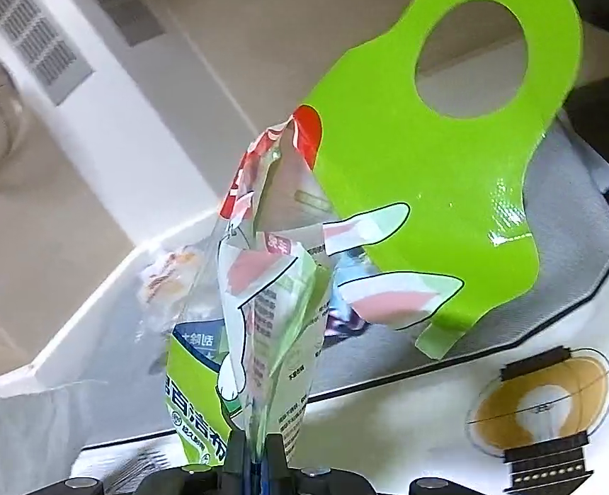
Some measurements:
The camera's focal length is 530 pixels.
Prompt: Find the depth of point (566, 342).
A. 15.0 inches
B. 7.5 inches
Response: B

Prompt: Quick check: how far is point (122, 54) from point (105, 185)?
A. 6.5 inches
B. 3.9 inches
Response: A

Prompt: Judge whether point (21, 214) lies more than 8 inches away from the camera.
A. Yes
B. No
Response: A

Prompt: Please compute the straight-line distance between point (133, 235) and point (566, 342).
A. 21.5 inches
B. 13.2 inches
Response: A

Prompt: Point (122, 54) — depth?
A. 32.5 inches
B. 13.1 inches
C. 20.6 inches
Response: C

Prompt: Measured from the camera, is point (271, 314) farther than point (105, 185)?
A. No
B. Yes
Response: A

